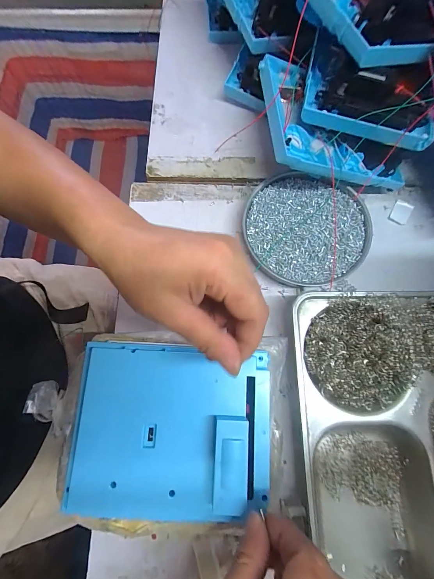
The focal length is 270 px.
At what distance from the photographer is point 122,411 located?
0.712 feet

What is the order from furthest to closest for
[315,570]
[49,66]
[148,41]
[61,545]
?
[49,66], [148,41], [61,545], [315,570]

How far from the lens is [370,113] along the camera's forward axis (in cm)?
25.3

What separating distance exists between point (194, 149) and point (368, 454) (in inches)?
14.83

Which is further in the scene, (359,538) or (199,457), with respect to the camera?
(359,538)

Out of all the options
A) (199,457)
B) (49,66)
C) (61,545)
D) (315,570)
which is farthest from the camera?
(49,66)

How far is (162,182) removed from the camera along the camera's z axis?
0.339 m

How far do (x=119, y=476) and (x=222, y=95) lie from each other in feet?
1.417

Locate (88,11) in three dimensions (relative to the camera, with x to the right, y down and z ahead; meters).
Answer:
(-0.365, -0.788, 0.776)

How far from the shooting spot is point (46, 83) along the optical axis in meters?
0.961

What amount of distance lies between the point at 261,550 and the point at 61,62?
127.1 centimetres

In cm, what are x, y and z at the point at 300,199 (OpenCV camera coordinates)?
(9.7, -10.4, 31.7)

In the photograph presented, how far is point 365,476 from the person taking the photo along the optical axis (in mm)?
251

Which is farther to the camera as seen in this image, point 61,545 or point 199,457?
point 61,545

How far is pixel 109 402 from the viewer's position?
0.218 metres

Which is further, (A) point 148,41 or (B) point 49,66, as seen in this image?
(B) point 49,66

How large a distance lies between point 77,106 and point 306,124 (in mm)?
1123

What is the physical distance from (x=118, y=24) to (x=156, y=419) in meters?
1.067

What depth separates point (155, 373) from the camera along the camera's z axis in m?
0.226

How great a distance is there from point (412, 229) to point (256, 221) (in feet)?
0.607

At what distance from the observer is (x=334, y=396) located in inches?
9.61

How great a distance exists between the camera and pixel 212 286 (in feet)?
0.516

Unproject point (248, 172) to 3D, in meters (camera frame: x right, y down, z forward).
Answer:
(0.038, -0.142, 0.333)
